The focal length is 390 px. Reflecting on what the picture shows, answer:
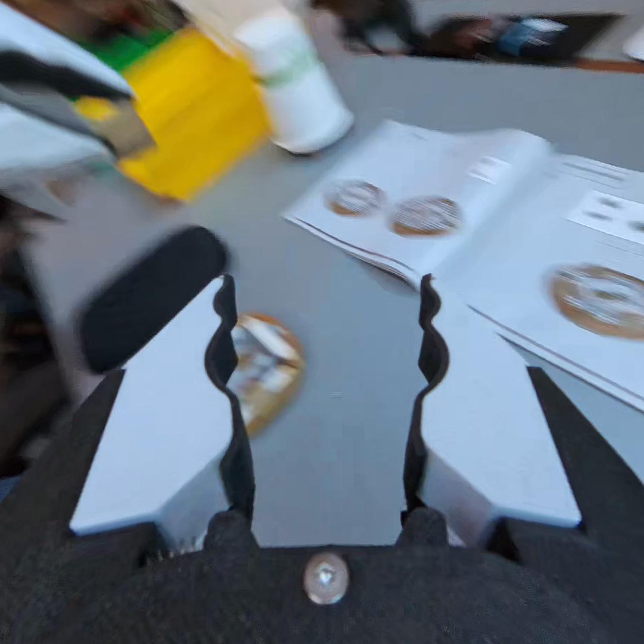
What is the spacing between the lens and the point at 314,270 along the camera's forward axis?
1.158ft

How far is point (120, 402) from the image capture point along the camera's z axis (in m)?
0.08

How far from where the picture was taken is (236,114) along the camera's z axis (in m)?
0.49

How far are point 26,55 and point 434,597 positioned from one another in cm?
17.8

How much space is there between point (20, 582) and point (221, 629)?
0.101 feet

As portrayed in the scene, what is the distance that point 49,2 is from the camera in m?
4.68

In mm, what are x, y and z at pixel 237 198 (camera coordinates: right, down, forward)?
(-104, -155, 476)

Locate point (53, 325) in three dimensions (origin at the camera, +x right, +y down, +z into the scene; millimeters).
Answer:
(-314, 2, 464)

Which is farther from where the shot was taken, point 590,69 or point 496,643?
point 590,69

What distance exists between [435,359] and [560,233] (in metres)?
0.24

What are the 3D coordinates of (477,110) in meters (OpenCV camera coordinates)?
(0.167, -0.228, 0.400)

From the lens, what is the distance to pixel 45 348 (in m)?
0.88

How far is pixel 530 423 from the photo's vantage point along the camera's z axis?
0.08 m

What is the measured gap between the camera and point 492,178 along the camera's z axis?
1.016 ft

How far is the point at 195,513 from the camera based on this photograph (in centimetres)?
6.6

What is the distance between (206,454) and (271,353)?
0.702 ft

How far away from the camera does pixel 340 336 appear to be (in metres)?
0.30

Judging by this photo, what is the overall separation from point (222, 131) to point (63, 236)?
311 millimetres

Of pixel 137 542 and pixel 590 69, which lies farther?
pixel 590 69

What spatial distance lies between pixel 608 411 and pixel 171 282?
0.37 metres
